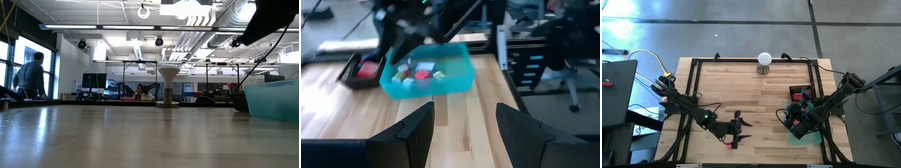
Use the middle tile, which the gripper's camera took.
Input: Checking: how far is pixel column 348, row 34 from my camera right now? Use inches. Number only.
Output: 108
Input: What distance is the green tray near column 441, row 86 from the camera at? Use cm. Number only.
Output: 42
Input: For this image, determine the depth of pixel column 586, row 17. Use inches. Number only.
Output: 21
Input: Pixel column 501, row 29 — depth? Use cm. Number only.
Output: 53
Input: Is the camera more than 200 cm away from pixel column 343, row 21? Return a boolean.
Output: true
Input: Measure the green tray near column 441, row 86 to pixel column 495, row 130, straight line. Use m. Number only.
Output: 0.18
